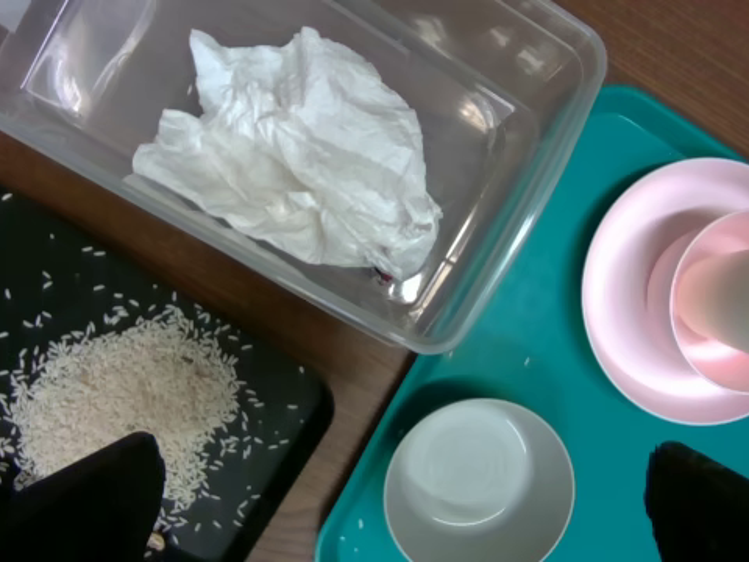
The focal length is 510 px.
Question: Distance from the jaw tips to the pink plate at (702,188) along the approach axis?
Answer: 28.4 cm

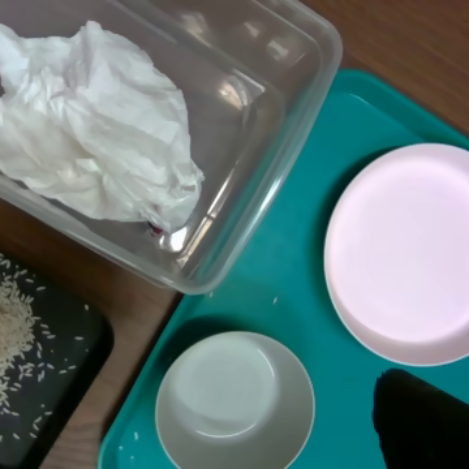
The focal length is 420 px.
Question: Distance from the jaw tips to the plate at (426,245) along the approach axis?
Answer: 26.1 cm

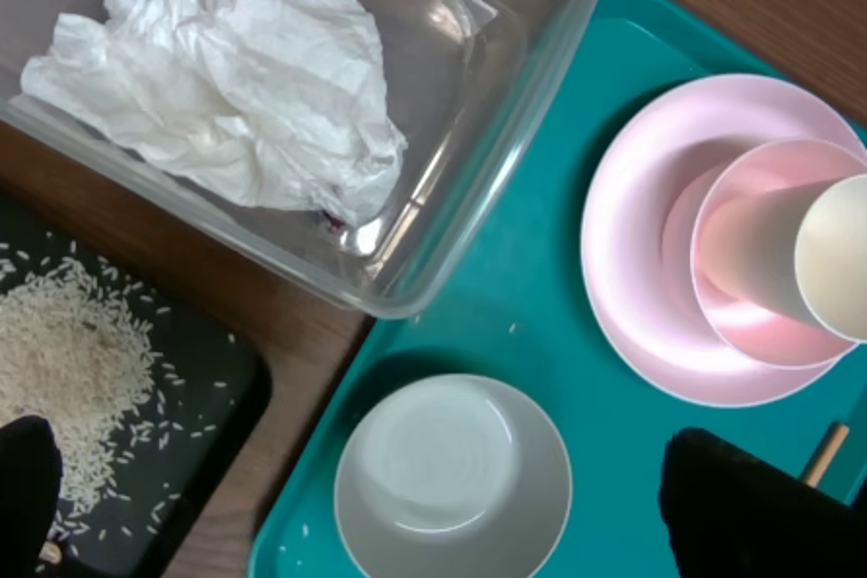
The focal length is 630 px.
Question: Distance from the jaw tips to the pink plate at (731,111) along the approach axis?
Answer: 28.5 cm

